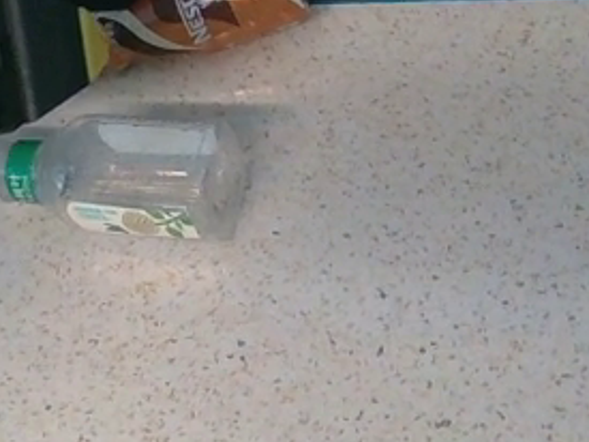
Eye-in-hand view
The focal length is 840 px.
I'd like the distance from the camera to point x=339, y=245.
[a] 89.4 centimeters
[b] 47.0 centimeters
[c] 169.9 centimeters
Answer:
b
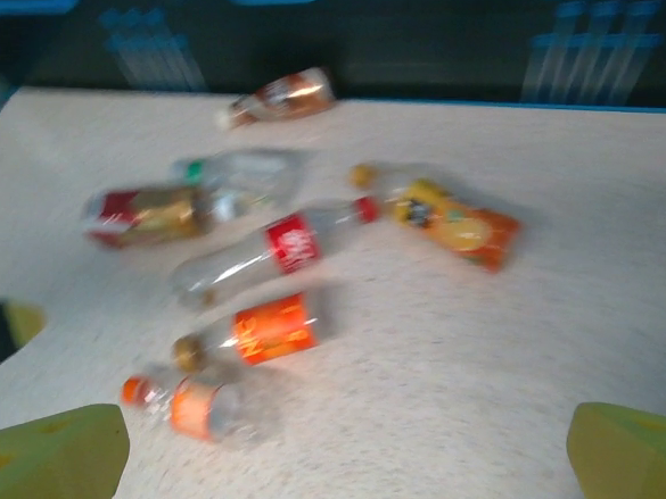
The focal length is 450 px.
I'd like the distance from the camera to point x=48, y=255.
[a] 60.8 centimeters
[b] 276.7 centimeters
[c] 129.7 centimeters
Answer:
a
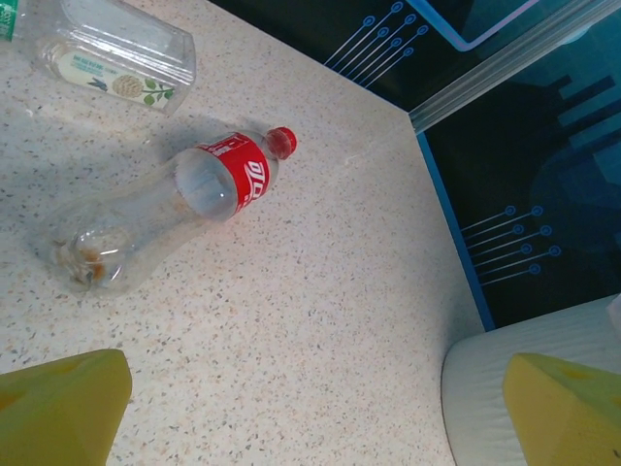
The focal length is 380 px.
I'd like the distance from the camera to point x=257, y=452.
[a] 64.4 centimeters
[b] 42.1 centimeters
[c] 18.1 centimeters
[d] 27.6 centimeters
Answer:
d
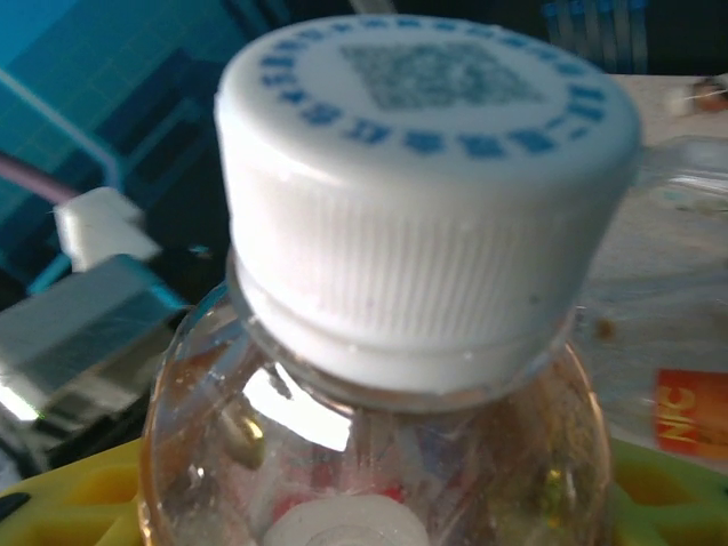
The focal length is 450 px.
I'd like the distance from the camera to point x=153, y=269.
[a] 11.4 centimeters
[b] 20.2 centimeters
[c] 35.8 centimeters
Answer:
a
